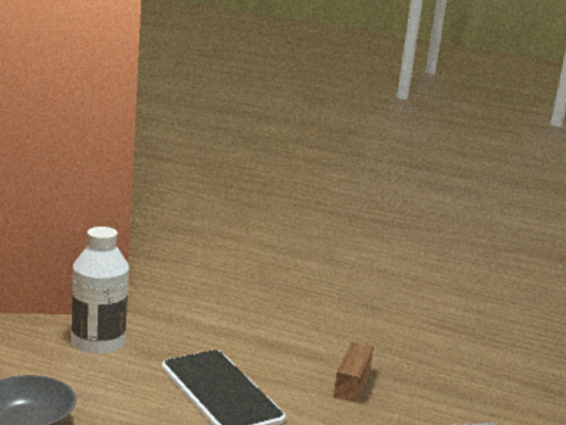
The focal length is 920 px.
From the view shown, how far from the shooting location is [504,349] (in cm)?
109.2

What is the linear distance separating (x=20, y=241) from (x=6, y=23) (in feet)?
0.79

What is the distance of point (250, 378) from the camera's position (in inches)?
38.36

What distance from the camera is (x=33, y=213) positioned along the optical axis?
1017mm

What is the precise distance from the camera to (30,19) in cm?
94.3

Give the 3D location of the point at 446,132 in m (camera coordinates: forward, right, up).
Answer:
(2.024, 0.358, 0.175)

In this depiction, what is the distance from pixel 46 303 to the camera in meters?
1.06

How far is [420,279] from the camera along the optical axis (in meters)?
1.26

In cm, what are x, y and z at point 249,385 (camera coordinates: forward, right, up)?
(94.5, -3.4, -17.7)

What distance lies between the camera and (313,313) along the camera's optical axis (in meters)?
1.13

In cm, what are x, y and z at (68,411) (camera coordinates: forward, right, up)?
(84.3, -19.5, -18.0)

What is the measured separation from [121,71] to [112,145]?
8.3 cm

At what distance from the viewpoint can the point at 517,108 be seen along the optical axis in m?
2.33

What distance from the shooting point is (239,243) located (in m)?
1.32
